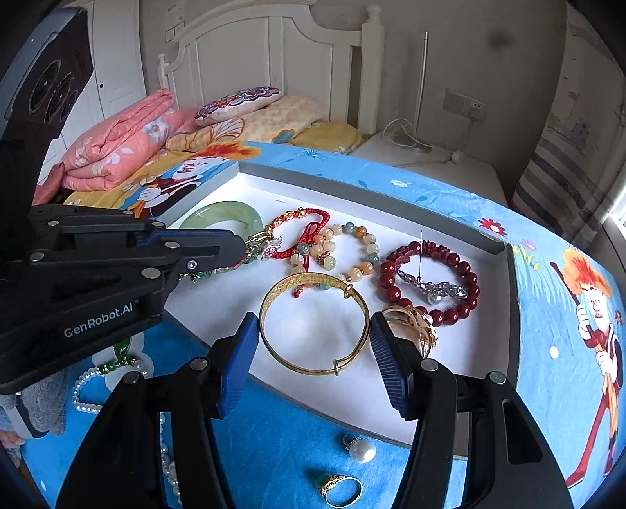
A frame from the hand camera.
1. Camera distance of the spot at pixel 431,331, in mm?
117
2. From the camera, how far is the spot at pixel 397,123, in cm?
78.3
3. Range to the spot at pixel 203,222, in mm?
207
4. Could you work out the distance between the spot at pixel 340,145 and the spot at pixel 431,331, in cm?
76.9
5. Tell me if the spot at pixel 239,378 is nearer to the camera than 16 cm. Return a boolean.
true
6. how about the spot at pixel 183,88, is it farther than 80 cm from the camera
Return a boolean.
true
